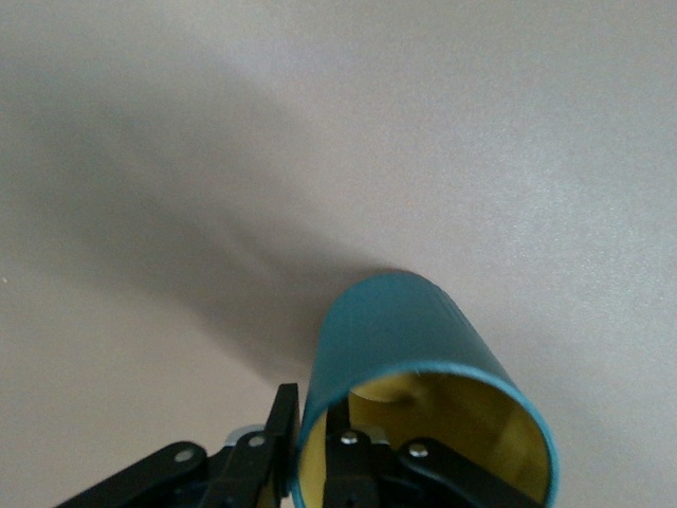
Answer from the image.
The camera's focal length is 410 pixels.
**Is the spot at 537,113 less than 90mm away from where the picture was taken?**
No.

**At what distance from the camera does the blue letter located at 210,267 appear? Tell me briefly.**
I don't see a blue letter.

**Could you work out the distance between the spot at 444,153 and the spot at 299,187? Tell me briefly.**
The actual distance between the spot at 444,153 and the spot at 299,187 is close to 72mm.

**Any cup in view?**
Yes.

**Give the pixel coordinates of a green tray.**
I can't spot any green tray.

